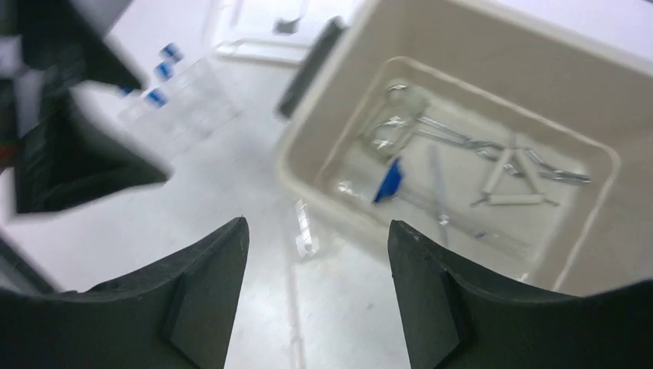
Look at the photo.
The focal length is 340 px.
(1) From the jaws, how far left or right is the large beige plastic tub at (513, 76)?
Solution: 18.1 cm to the right
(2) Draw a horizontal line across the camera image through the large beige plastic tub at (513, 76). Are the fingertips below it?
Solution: Yes
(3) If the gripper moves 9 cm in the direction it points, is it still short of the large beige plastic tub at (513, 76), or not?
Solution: Yes
